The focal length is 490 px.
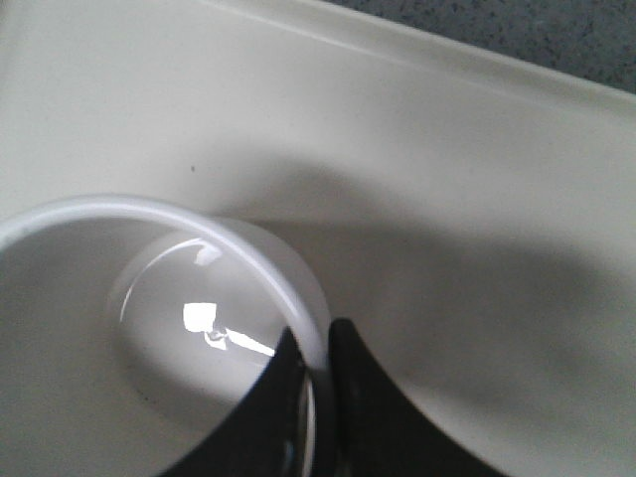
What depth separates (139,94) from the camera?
0.634ft

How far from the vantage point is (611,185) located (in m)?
0.183

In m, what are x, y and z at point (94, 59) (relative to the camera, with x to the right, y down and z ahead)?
(-0.087, -0.066, 0.195)

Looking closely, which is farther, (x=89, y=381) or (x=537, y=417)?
(x=537, y=417)

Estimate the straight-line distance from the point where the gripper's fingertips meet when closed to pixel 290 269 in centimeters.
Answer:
6.9

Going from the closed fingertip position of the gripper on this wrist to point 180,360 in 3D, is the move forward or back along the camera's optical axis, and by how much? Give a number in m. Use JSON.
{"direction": "forward", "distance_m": 0.052}

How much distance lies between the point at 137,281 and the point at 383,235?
0.295 feet

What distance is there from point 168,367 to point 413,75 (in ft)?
0.457

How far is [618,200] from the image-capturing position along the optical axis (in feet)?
0.600

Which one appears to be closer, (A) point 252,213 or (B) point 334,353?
(B) point 334,353

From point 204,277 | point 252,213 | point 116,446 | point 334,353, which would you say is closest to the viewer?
point 334,353

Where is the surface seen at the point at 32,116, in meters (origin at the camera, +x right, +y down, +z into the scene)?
(-0.112, -0.044, 0.196)

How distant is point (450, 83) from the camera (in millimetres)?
187

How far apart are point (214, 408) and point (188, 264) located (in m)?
0.050

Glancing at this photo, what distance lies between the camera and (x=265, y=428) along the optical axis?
0.237ft

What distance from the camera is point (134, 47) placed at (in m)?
0.194

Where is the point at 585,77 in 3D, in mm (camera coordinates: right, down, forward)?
(102, -56, 185)

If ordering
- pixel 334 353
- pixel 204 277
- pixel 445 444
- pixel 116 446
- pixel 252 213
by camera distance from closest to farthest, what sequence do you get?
1. pixel 445 444
2. pixel 334 353
3. pixel 116 446
4. pixel 204 277
5. pixel 252 213

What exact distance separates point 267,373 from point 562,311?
13.7 cm

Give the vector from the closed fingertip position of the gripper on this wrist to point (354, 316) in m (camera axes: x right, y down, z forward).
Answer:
(0.012, 0.002, 0.069)

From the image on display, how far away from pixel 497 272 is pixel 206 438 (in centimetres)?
14.2

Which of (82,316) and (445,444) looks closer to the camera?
(445,444)

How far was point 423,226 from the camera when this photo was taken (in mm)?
186

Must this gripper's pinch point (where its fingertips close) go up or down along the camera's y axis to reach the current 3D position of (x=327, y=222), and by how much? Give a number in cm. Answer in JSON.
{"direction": "up", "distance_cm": 3.4}

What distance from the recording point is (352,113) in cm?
18.9

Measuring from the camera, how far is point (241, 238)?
10.6 centimetres

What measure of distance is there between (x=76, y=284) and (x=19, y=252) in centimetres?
3.2
